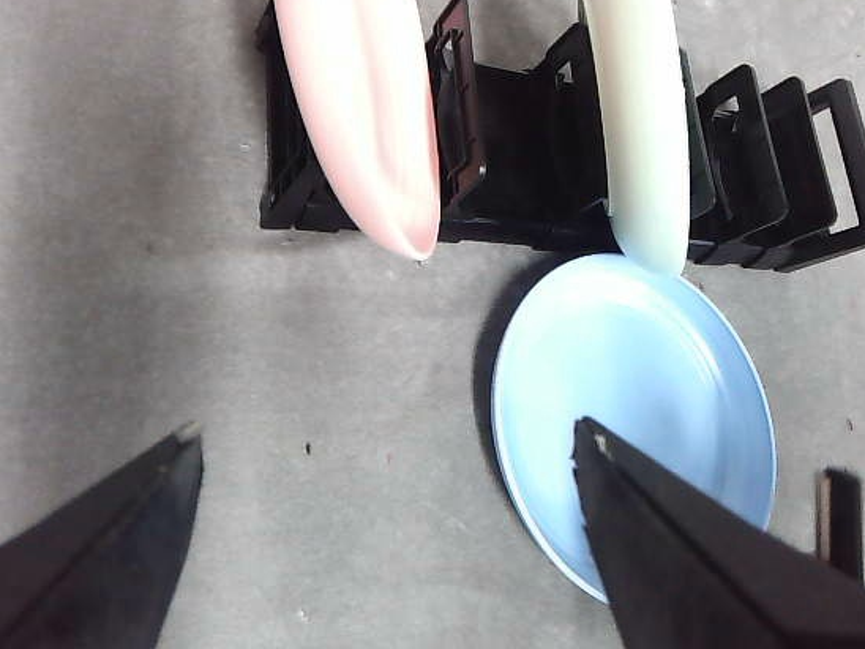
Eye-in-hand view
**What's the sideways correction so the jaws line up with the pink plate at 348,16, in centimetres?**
left by 1.7 centimetres

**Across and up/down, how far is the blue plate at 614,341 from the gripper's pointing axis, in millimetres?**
right by 136 millimetres; down by 123 millimetres

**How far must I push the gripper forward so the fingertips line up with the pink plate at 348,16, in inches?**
7.4 inches

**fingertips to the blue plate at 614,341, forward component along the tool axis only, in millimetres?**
290 millimetres

